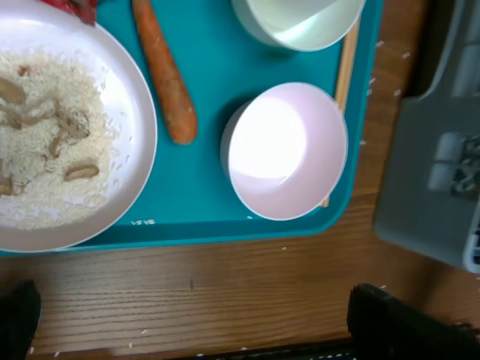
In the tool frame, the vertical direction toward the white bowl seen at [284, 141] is down.
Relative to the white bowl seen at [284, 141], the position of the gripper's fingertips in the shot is lower.
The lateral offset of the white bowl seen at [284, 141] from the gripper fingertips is 9.0 cm right.
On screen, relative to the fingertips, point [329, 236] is higher.
